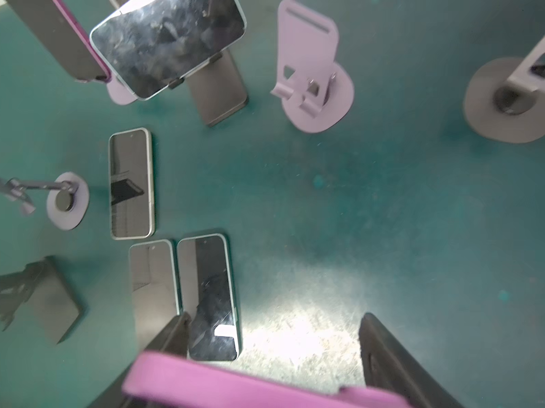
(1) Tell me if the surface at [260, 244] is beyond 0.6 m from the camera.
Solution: no
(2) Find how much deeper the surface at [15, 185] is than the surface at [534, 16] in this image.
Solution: roughly 0.073 m
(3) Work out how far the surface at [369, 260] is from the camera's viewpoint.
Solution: roughly 0.256 m
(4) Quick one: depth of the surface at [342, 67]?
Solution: roughly 0.273 m
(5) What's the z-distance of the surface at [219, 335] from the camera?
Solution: roughly 0.289 m
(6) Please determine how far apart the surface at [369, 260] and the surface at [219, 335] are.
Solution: roughly 0.200 m
